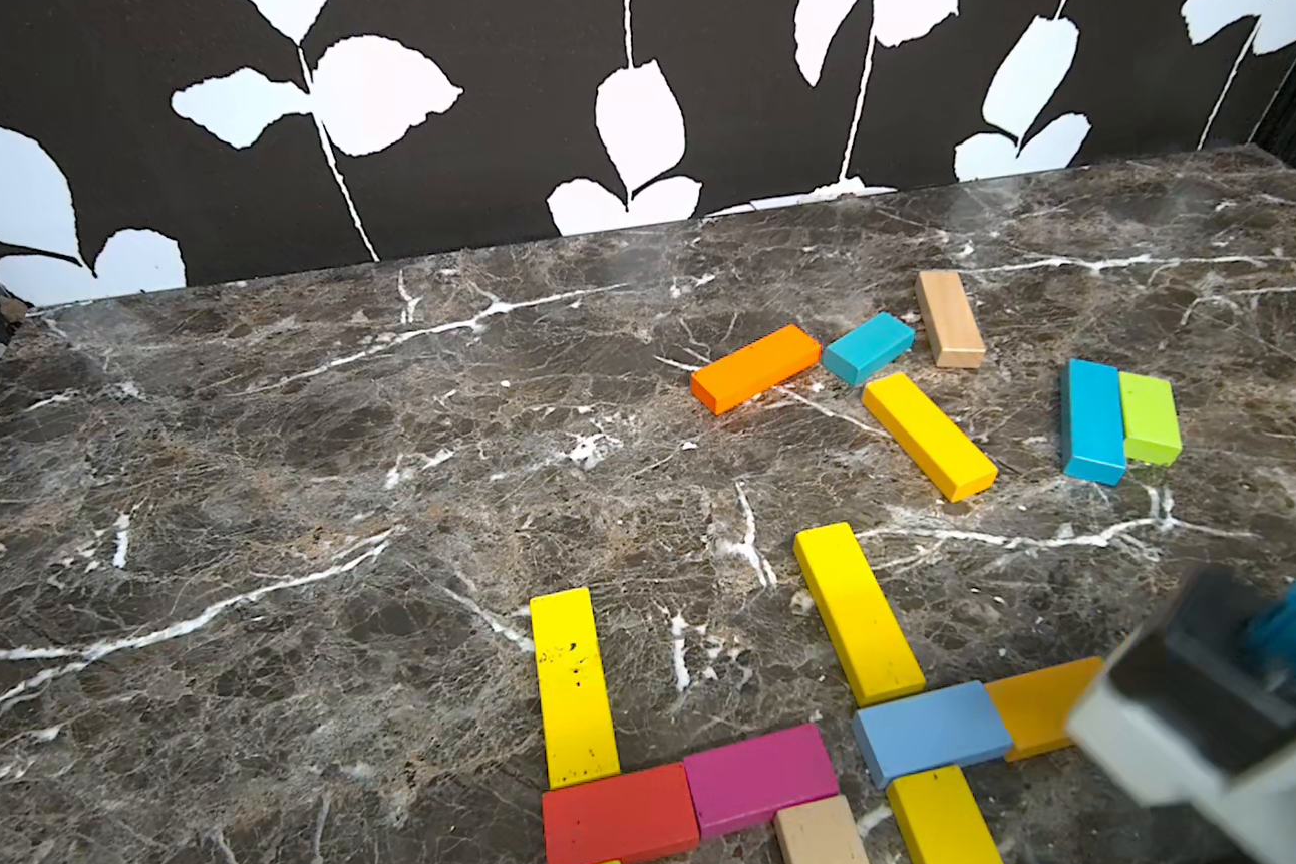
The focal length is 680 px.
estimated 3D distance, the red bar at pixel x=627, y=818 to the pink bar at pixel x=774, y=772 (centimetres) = 6.3
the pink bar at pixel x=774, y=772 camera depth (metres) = 0.280
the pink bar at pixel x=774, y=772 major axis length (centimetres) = 5.9
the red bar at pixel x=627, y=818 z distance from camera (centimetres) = 26.9
